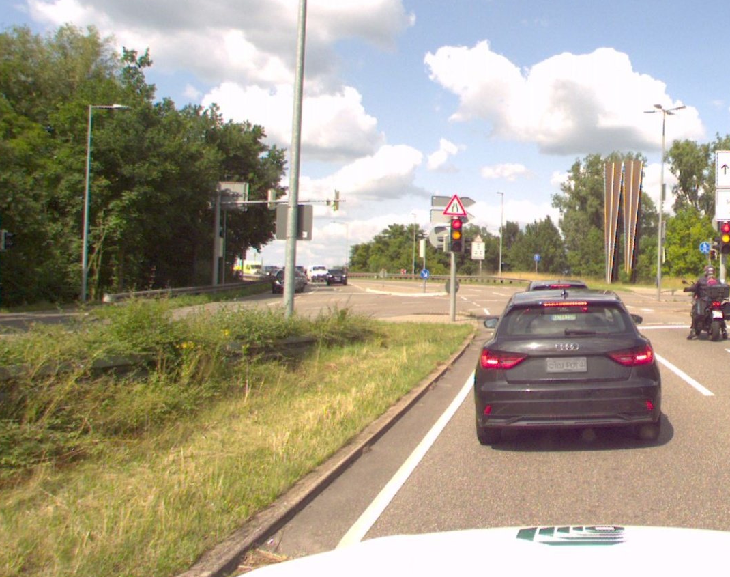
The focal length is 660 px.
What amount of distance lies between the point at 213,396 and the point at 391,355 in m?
4.73

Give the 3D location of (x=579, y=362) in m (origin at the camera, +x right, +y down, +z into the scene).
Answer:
(1.91, 0.67, 5.66)

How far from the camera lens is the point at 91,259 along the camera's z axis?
36.2 metres

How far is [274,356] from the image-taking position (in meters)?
10.3

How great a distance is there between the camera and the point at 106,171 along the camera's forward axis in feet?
132

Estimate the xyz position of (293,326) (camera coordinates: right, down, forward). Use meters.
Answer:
(-0.93, 0.57, 10.87)

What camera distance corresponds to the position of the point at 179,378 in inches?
304

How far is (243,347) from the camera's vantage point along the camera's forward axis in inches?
373

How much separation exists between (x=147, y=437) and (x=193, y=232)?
4145cm

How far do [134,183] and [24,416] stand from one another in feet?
102

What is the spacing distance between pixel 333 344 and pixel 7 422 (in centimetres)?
727

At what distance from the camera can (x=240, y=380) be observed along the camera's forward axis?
833 cm

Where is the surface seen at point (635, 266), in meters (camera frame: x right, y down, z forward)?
(25.69, -2.02, 59.08)

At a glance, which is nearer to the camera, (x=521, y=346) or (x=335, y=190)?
(x=521, y=346)

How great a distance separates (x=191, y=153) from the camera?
41.3m

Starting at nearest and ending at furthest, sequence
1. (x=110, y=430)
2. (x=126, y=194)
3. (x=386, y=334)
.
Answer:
(x=110, y=430), (x=386, y=334), (x=126, y=194)

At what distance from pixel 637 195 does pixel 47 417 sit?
6039 cm

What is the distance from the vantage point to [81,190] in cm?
3789

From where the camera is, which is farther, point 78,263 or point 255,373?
point 78,263

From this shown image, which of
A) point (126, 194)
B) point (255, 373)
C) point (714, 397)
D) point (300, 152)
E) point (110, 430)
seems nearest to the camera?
point (110, 430)

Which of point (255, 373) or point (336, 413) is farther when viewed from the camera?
point (255, 373)

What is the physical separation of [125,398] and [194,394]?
56cm

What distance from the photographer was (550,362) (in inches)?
223
